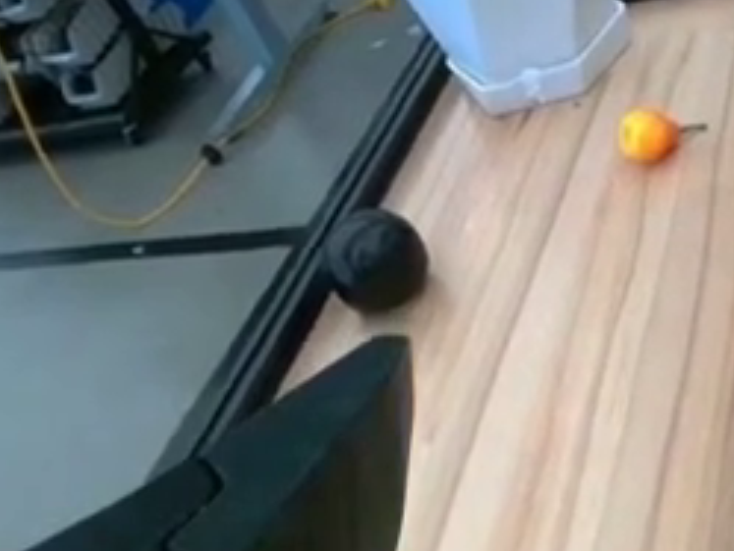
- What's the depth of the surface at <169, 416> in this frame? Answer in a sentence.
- The picture puts the surface at <169, 416> at a depth of 204 cm.
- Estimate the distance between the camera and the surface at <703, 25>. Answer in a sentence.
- The distance from the camera to the surface at <703, 25> comes out to 62 cm.
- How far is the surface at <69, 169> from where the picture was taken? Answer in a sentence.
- The estimated depth of the surface at <69, 169> from the camera is 323 cm.
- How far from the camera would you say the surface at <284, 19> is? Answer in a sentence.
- Judging by eye, the surface at <284, 19> is 340 cm from the camera.
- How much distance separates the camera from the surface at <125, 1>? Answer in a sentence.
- From where the picture was taken, the surface at <125, 1> is about 306 cm away.
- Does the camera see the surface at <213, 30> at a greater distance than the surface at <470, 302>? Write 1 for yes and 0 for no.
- 1
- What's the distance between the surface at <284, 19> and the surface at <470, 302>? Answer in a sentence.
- The surface at <284, 19> and the surface at <470, 302> are 305 cm apart.
